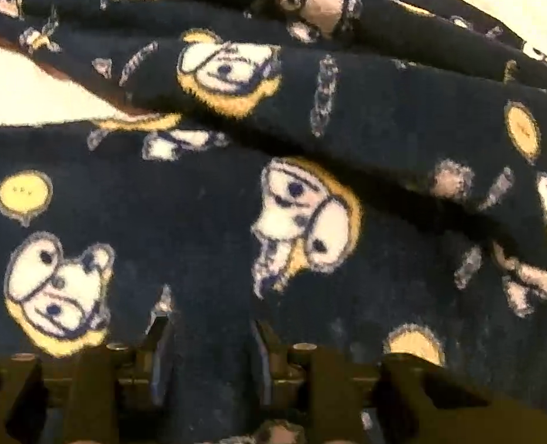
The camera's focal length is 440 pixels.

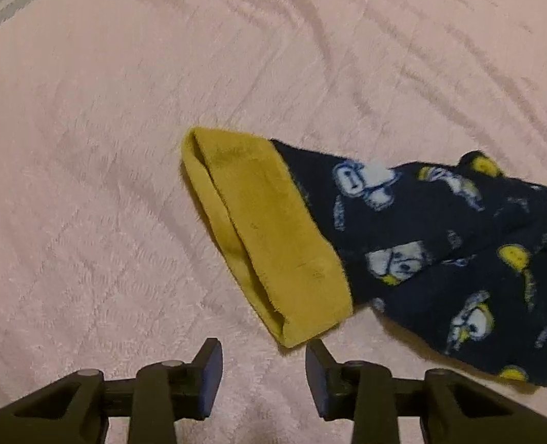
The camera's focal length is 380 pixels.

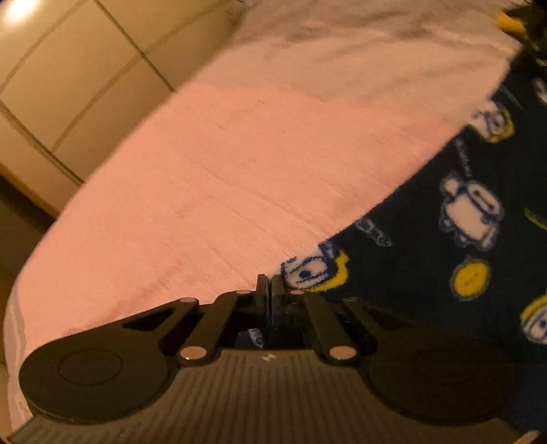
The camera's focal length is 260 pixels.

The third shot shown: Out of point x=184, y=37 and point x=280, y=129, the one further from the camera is point x=184, y=37.
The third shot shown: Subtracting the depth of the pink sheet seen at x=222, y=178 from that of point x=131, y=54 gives 82.1 cm.
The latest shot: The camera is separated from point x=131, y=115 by 124.2 cm.
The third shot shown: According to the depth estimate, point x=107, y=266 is 26.8 cm from the camera.
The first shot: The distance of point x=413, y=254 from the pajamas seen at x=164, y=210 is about 12.1 cm.
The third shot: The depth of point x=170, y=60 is 122.3 cm.
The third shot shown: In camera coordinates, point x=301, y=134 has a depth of 22.6 cm.
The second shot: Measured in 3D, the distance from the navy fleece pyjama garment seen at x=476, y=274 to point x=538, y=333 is 8.2 cm.
